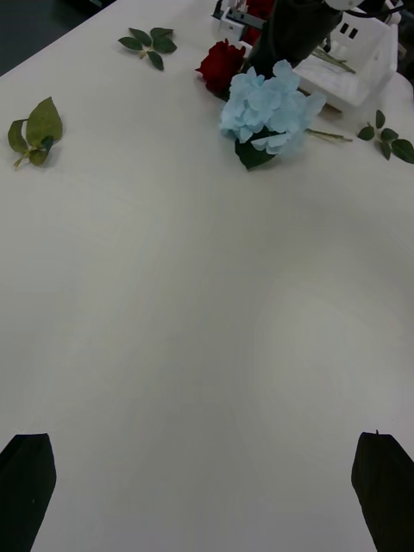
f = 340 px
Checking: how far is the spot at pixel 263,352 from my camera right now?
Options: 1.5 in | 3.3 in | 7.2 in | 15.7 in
15.7 in
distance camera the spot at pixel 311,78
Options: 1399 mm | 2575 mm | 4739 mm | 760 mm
760 mm
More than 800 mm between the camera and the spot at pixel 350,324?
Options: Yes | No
No
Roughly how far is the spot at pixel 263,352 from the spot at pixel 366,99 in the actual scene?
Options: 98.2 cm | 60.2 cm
60.2 cm
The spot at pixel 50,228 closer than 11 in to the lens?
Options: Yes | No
No
